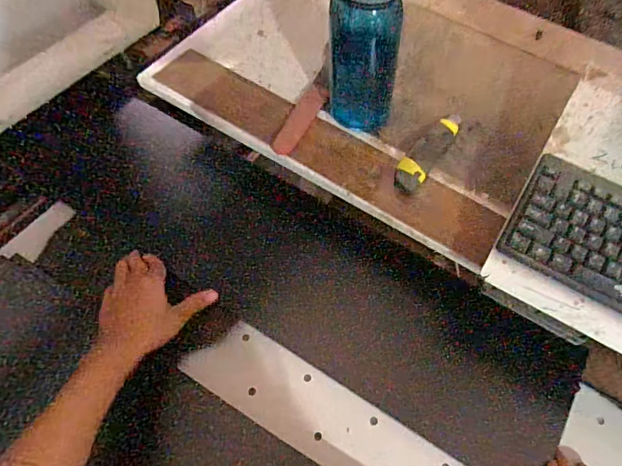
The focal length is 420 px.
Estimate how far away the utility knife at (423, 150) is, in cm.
58.1
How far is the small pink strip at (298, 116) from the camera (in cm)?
59.7
